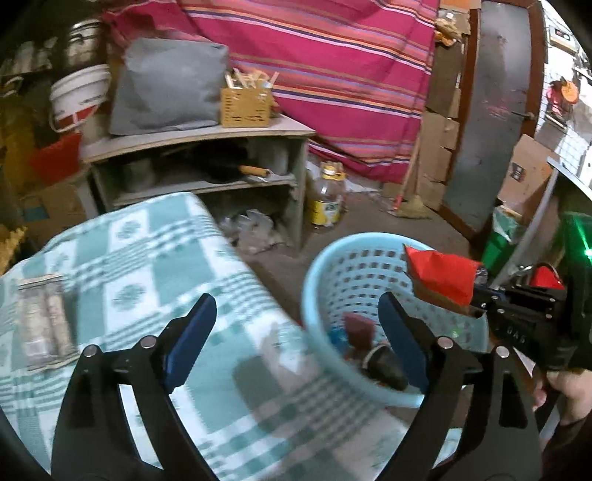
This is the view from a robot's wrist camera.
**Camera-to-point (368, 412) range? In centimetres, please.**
15

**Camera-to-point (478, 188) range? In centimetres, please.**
112

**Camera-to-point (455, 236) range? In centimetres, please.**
128

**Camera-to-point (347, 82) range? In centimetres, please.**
93

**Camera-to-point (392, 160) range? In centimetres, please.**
137

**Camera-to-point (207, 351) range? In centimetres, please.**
19

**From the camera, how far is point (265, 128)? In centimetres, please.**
65

